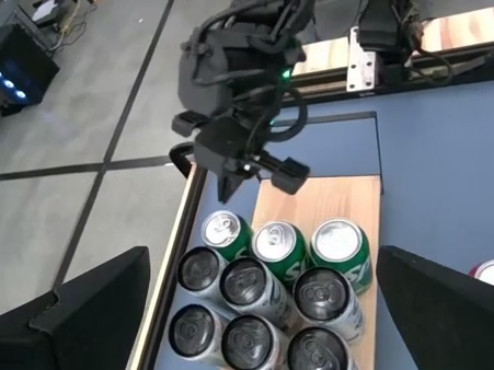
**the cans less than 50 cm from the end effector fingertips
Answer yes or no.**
yes

